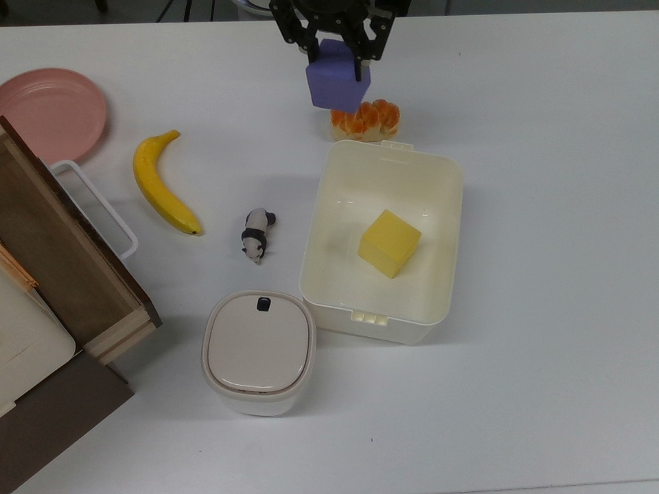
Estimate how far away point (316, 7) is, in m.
0.62
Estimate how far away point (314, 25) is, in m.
0.67
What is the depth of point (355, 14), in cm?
64.6
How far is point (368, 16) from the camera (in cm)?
65.1
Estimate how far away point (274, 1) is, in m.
0.67
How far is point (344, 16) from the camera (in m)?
0.65
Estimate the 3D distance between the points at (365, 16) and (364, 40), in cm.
5.6
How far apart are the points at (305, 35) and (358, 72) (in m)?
0.08
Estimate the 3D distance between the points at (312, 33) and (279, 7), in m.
0.04
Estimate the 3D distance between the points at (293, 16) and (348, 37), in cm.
7.6
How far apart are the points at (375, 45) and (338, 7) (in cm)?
7.5
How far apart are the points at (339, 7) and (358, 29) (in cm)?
7.4
